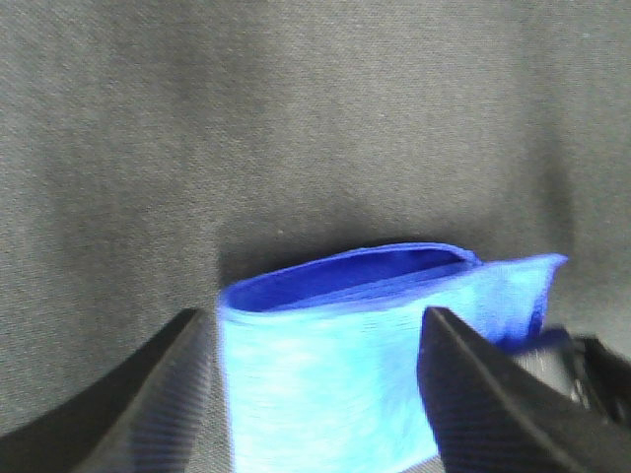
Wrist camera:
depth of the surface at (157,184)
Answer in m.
It's about 0.226 m away.
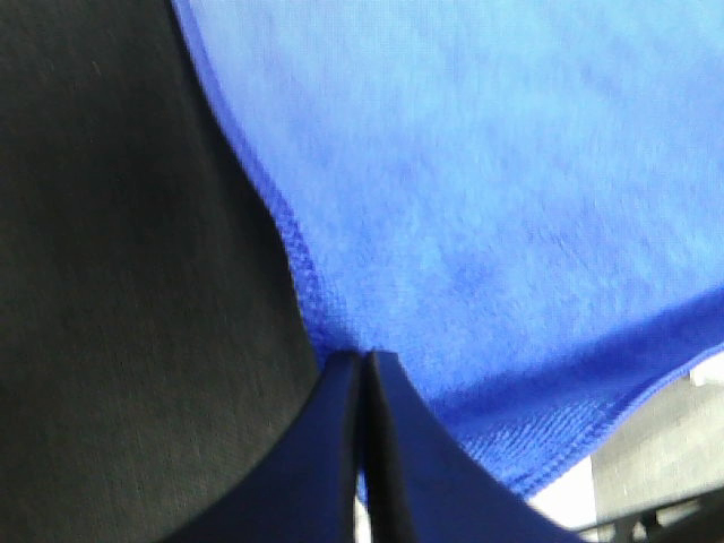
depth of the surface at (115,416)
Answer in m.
It's about 0.181 m away.
